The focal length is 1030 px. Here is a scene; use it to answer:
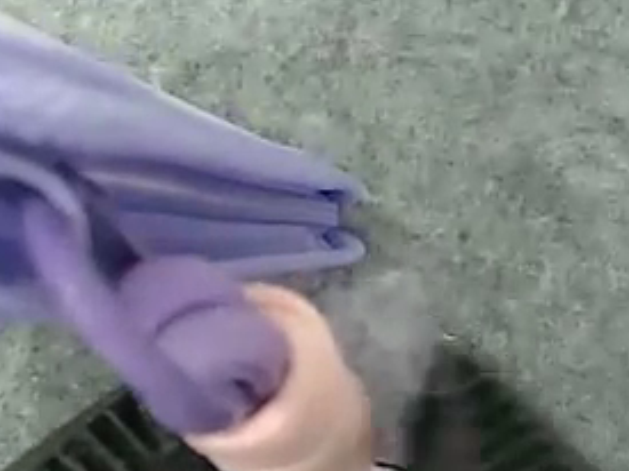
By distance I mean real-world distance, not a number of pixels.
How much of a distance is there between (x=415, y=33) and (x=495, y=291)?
7.0cm

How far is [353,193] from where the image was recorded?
23.9cm

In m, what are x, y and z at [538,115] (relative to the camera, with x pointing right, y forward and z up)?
(0.053, 0.243, 0.028)

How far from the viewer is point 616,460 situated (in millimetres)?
212

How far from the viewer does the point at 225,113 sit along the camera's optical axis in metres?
0.26

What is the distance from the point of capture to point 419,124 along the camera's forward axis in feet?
0.81

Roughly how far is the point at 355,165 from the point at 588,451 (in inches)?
3.27

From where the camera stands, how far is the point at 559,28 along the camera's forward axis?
9.86 inches

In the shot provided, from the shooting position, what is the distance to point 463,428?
116 mm

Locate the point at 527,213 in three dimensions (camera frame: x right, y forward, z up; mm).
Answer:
(48, 234, 5)

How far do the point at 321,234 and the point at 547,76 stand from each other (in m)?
0.07

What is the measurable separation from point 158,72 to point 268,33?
0.03m

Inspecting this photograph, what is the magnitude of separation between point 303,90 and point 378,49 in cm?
2.2

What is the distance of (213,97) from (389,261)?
0.207 ft

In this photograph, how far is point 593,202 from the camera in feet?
0.76

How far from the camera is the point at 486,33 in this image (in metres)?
0.25

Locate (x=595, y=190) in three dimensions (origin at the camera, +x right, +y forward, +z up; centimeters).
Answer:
(6.4, 23.4, 1.0)

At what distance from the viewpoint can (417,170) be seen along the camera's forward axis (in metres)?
0.24
